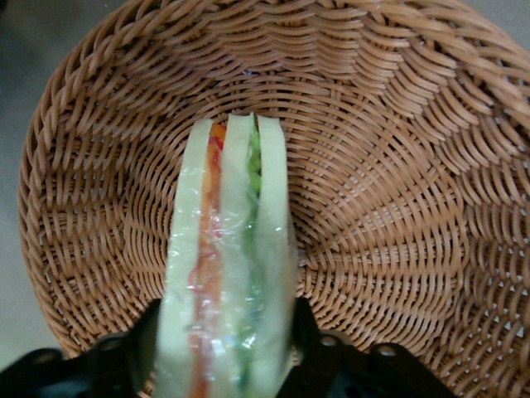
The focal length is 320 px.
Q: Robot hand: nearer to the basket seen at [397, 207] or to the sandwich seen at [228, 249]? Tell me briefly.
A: That would be the sandwich.
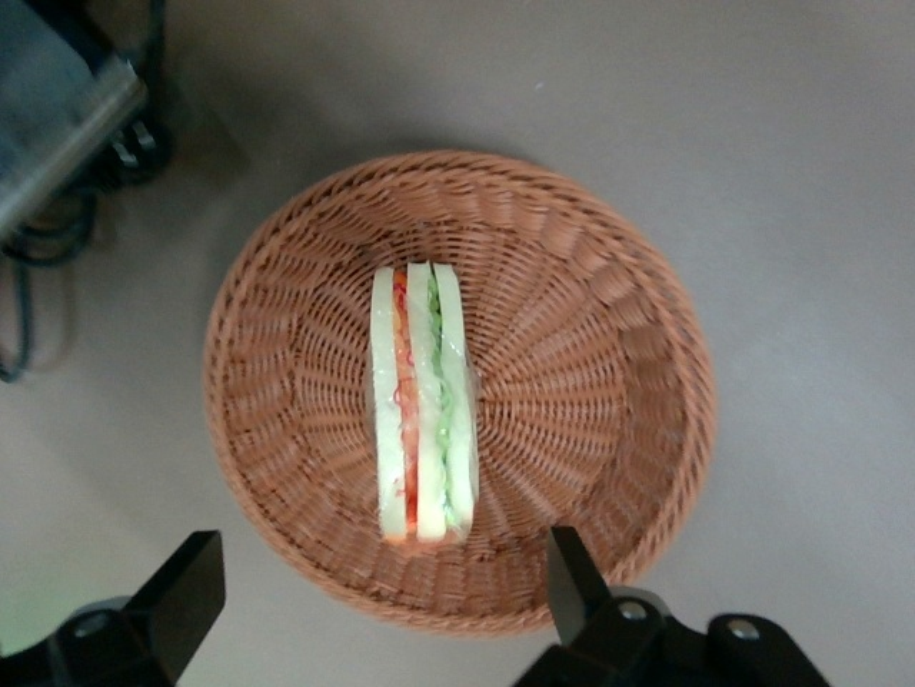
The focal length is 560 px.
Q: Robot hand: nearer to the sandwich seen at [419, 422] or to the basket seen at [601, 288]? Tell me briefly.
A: That would be the sandwich.
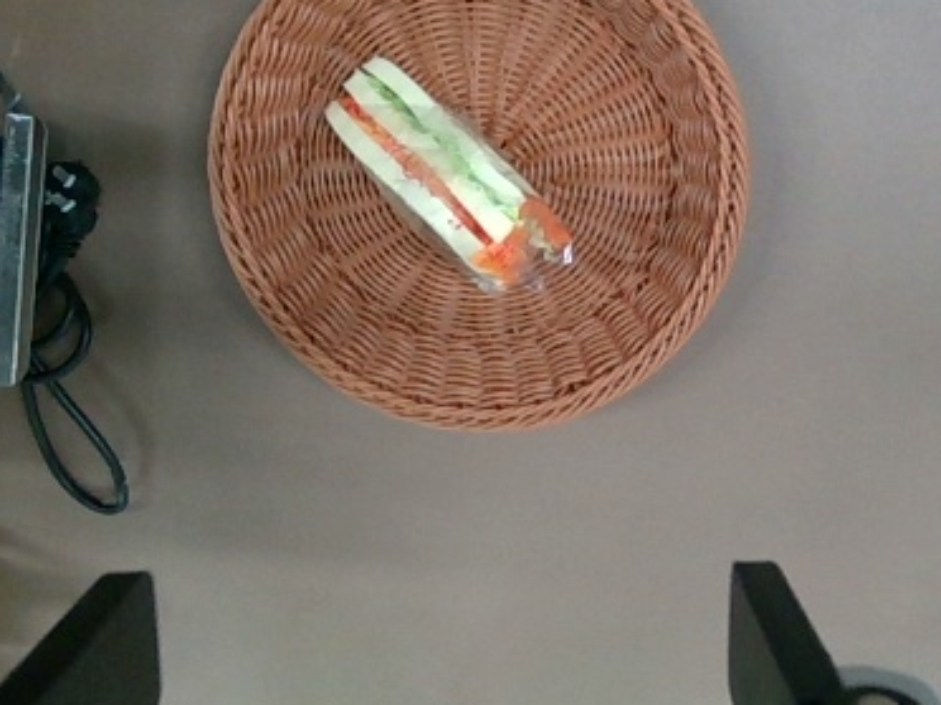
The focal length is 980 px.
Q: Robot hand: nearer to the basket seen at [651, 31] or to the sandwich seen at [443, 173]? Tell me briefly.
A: That would be the sandwich.
